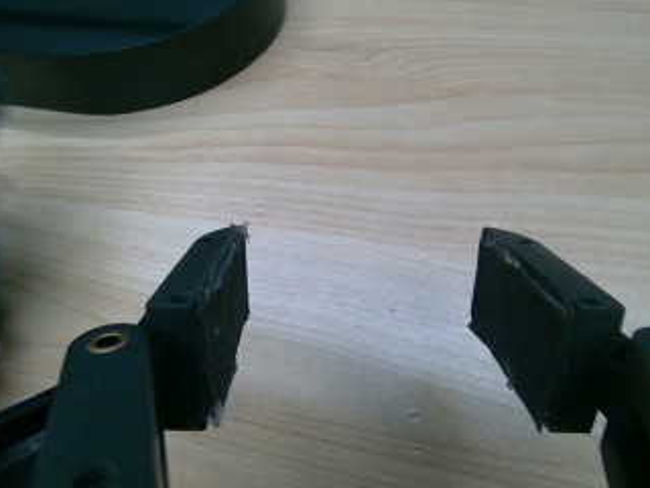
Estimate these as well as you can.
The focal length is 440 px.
Does point <17, 68> sit beyond the 400 mm mark from the camera?
(A) No (B) Yes
=> (A)
Report the point-to-point distance between point <214, 212> and point <291, 129>.
(A) 50 mm (B) 25 mm
=> (A)
Estimate how far from the lens point <374, 395> is.
(A) 61 mm (B) 125 mm (C) 29 mm (D) 14 mm
=> (B)
Let me know the depth of point <104, 247>.
(A) 157 mm (B) 48 mm (C) 71 mm (D) 106 mm
=> (A)
distance from camera to point <214, 212>?
(A) 316 mm (B) 611 mm (C) 84 mm (D) 163 mm
=> (D)
Tell me which of point <397, 53> and point <646, 192> is more distant from the lens.
(A) point <646, 192> (B) point <397, 53>
=> (B)
Not the pixel distance, the real one: how far is point <646, 192> from point <104, 247>?
(A) 195 mm (B) 137 mm
=> (A)
the camera and point <291, 129> less than 300 mm apart?
(A) Yes (B) No
=> (A)
